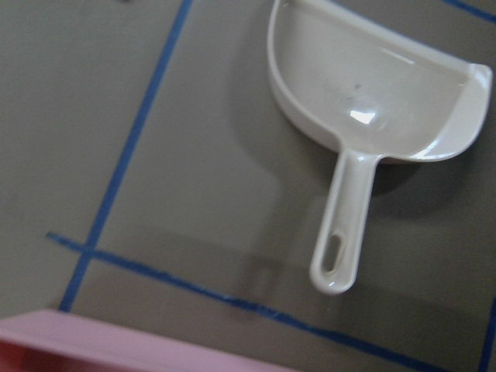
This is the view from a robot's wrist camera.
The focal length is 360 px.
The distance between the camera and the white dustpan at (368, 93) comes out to 379mm.
